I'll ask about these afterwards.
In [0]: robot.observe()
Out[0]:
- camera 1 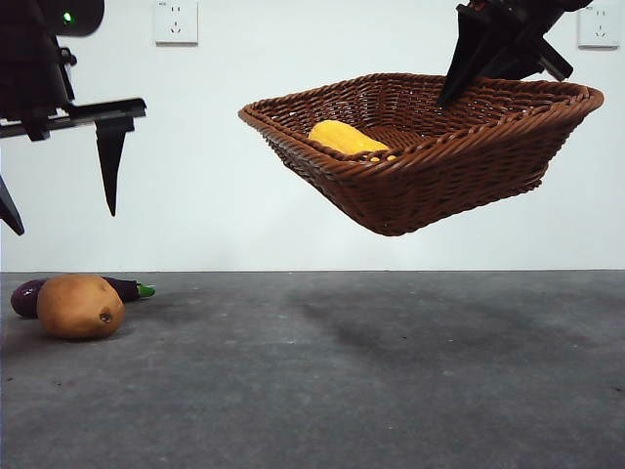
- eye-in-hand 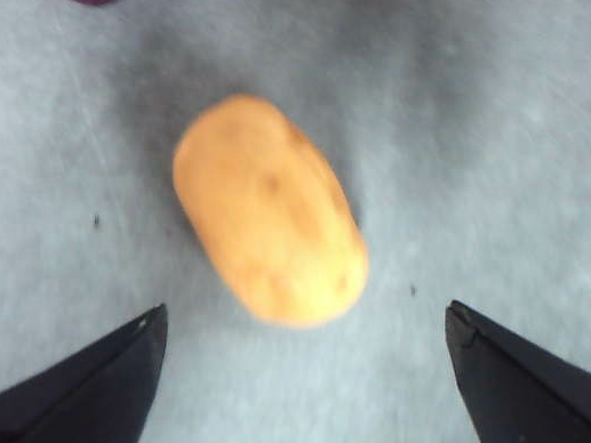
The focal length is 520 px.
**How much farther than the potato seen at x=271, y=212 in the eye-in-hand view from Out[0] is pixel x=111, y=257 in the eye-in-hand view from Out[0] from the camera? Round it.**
4 cm

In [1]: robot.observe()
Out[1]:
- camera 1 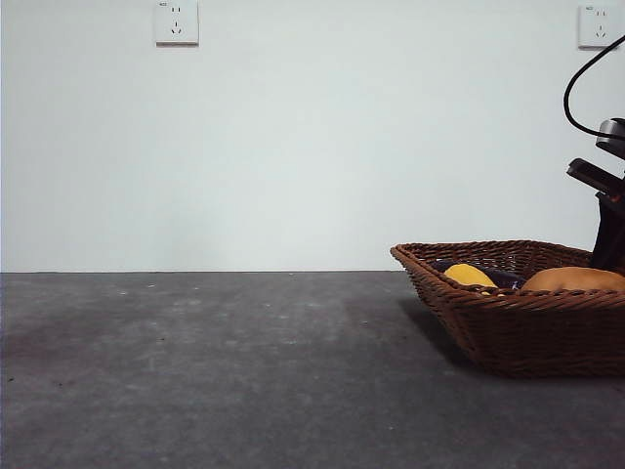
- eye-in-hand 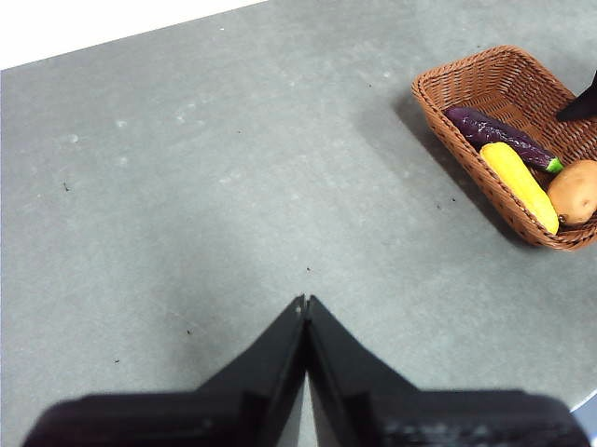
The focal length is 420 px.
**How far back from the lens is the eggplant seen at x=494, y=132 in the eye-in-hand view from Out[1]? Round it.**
55 cm

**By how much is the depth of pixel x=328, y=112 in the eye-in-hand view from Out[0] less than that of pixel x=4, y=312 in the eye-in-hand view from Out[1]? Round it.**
21 cm

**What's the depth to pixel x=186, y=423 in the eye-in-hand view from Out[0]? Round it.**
24 cm

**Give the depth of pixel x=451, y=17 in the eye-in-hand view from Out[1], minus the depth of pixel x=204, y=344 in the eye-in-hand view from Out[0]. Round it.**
54 cm

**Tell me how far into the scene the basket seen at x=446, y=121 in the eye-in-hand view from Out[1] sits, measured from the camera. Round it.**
53 cm

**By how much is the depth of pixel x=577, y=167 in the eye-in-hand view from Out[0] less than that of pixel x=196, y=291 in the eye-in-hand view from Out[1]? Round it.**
20 cm

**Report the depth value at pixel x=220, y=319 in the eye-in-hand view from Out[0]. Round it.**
24 cm

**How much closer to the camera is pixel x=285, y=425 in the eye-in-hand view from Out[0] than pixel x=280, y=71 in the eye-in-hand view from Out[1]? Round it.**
43 cm

